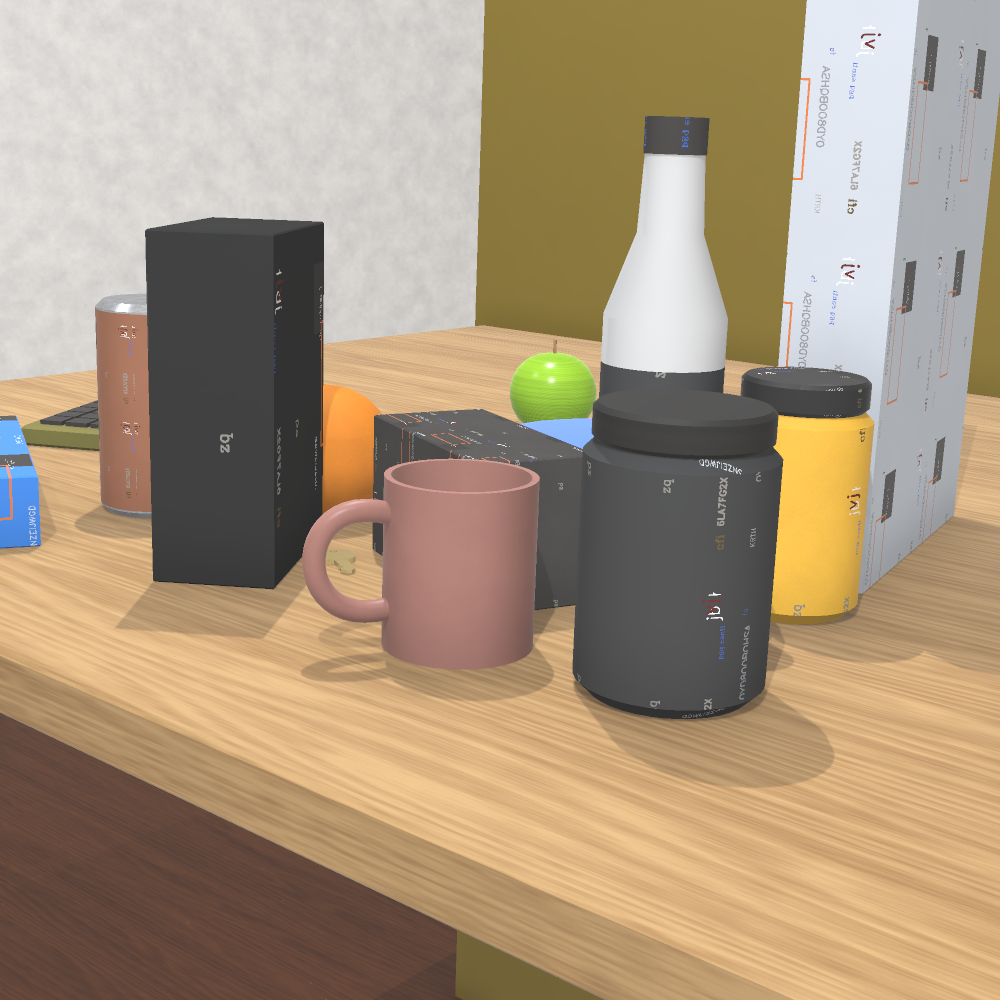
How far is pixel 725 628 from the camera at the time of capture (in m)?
0.58

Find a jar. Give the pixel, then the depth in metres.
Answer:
(676,551), 0.569 metres

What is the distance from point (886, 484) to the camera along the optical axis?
77.2 cm

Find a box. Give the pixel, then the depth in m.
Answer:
(234, 397), 0.716 m

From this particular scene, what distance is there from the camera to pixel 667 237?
0.70 m

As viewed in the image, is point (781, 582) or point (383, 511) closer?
point (383, 511)

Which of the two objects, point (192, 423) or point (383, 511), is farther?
point (192, 423)

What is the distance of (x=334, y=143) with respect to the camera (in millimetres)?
4535

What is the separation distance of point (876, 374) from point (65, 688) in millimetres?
406

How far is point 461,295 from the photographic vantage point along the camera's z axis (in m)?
4.93

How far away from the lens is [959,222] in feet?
2.72

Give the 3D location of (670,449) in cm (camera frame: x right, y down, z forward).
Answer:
(6.4, -1.9, 56.3)

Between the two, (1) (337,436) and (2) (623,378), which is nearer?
(2) (623,378)

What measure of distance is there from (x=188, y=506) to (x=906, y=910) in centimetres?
41.0

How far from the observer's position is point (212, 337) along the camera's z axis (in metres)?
0.71

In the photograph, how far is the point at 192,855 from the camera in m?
2.33

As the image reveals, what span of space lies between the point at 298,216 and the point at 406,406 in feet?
11.20

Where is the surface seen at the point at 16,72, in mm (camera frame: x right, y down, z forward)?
(-1265, -1119, 3935)

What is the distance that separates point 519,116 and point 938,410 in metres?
0.94
